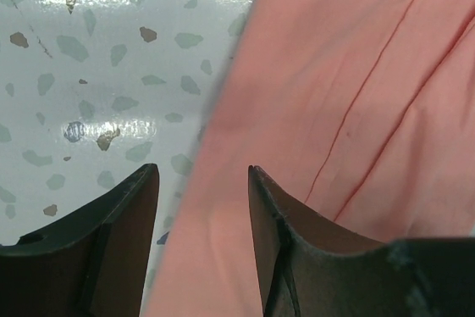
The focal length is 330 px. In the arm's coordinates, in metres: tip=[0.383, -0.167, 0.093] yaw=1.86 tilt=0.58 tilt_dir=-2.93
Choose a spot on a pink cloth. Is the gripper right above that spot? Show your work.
Pink cloth: pixel (353, 96)
Going straight down, the gripper lands at: (200, 121)
Gap right in the image: about 0.105 m
Gap up in the image: about 0.018 m
Image right, in the arm's axes = (cos(yaw), sin(yaw)) = (cos(1.86), sin(1.86)) = (-0.285, 0.958)
Image up, in the arm's axes = (-sin(yaw), cos(yaw)) = (-0.958, -0.285)
Move = gap right * image right + gap up * image up = 0.105 * (-0.285, 0.958) + 0.018 * (-0.958, -0.285) = (-0.047, 0.095) m
Target = tip + move = (0.383, -0.167) + (-0.047, 0.095) = (0.336, -0.072) m
Length of the move = sqrt((-0.047)^2 + 0.095^2) = 0.106 m
Lined up (within 0.02 m)? 0.106 >= 0.02, so no
